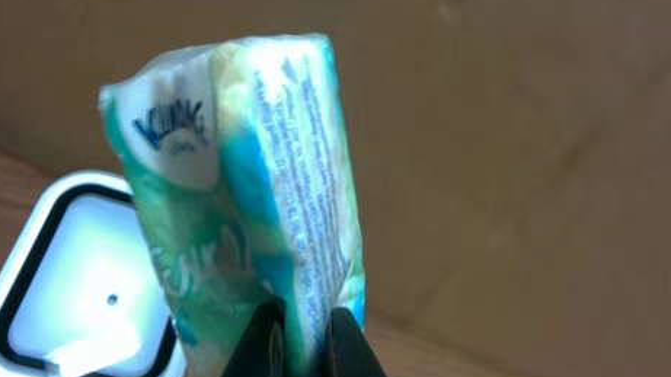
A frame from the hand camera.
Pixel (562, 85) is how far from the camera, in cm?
22.9 cm

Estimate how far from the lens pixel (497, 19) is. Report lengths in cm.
21.4 cm

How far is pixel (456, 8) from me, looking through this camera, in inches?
8.4 in

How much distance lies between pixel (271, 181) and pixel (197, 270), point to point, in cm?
3.6 cm

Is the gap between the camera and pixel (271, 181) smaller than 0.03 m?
no

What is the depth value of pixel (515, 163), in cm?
26.4 cm

